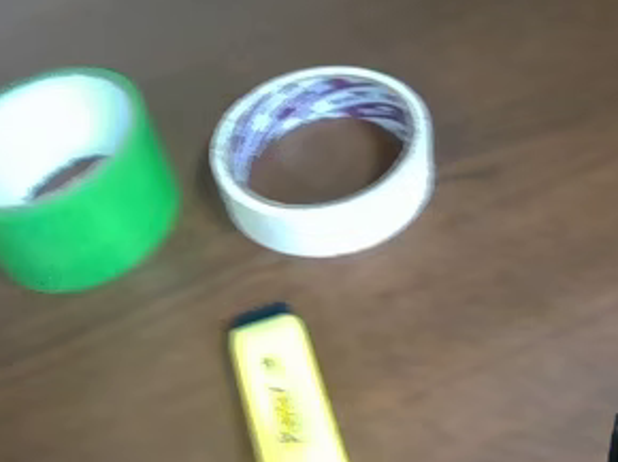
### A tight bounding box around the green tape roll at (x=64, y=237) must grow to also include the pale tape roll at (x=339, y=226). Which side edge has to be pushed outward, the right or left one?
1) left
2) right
2

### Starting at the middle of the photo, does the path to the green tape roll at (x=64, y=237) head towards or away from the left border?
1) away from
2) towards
2

